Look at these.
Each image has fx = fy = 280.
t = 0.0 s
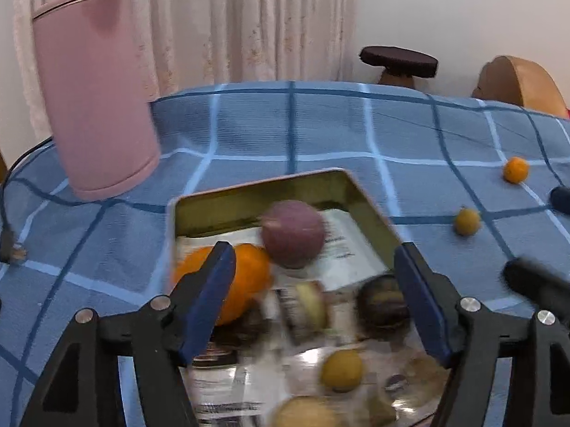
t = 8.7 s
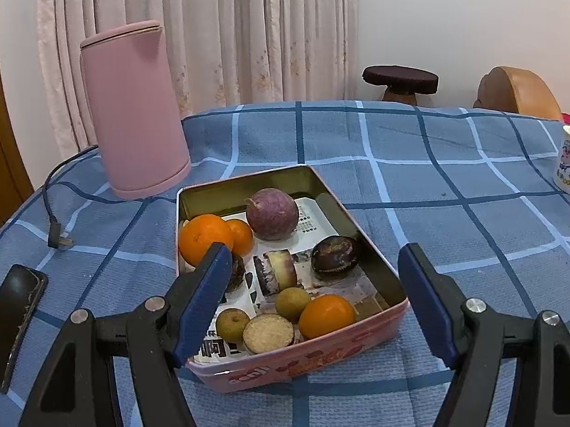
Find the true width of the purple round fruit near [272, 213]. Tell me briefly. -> 5.0 cm, roughly.
